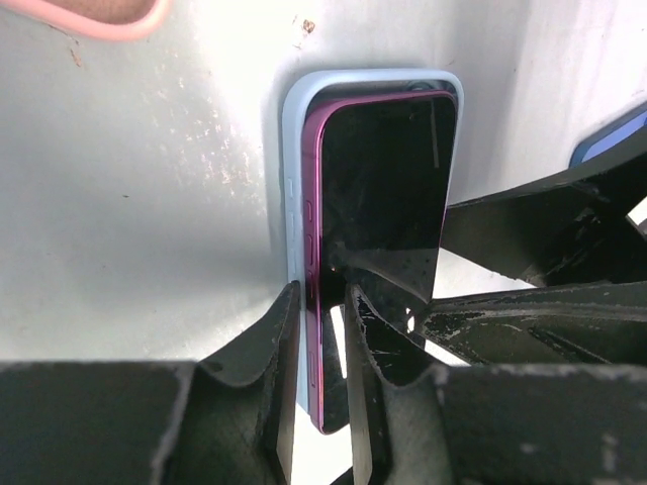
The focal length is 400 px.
With respect to the gripper tips, the lateral displacement of the pink case at (102, 19) is 47mm to the left.
The lateral shift required before the jaws line up with the phone at (376, 151) is 19mm to the right.
The photo places the phone at (376, 151) at a depth of 134mm.
Along the tool axis, the pink case at (102, 19) sits beyond the tool tip by 12mm.
